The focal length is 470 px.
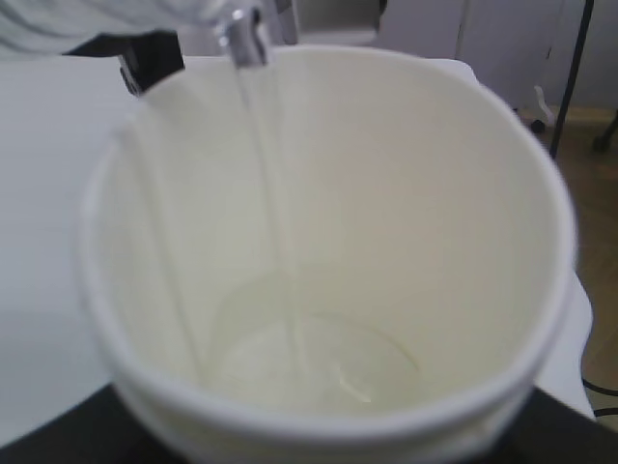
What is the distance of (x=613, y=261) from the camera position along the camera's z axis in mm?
1163

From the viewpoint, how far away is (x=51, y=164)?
396 millimetres

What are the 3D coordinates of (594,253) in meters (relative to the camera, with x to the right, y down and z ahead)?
(0.706, 0.093, 1.186)

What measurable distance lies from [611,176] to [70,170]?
1521mm

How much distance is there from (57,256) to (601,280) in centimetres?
117.7

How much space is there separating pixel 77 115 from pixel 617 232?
1294 millimetres

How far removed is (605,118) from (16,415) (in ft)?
6.185

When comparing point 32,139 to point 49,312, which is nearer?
point 49,312

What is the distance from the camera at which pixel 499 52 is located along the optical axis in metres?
1.388

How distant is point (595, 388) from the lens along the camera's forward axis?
912 millimetres

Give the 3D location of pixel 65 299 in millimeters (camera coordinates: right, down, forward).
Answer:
(-142, 48, 279)

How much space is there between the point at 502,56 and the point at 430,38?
24.5 centimetres

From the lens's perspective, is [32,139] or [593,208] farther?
[593,208]

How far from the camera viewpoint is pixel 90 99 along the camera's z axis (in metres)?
0.497

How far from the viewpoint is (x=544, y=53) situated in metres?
1.416

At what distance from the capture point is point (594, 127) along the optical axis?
1.660 meters

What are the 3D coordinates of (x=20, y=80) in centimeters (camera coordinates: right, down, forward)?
(-32.4, -15.2, 53.9)

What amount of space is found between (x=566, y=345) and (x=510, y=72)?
1.377 m

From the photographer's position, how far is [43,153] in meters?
0.412

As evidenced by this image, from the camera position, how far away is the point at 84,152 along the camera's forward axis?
0.412m

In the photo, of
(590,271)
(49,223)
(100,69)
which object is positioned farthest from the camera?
(590,271)

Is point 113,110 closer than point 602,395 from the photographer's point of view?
Yes

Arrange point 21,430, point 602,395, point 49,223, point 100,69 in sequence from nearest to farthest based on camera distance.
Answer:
point 21,430 < point 49,223 < point 100,69 < point 602,395
